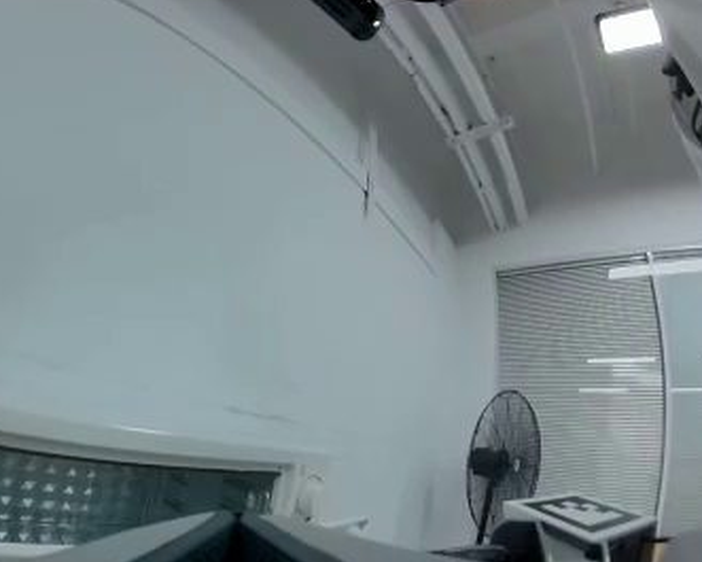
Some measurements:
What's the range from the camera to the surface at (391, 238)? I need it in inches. 68.1
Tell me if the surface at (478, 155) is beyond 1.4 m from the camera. yes
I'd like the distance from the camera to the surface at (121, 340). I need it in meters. 0.533
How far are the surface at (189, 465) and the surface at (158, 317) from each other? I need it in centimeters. 52.7
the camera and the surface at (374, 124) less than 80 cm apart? no
